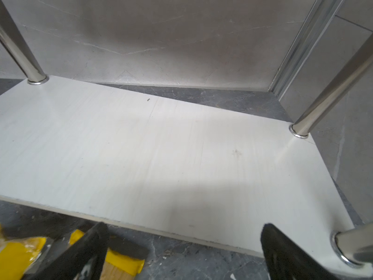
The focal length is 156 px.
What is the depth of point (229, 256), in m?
0.202
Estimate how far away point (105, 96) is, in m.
0.267
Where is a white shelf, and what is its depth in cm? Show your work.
Location: (165, 145)
Endpoints: (163, 235), (192, 103)
Span in the image = √((192 − 163)² + (235 − 103)²) = 135 px
Real span ≈ 19.4 cm
Distance = focal length × real span ÷ span in the image = 156 × 19.4 ÷ 135 = 22.4 cm
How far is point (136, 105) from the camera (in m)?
0.262
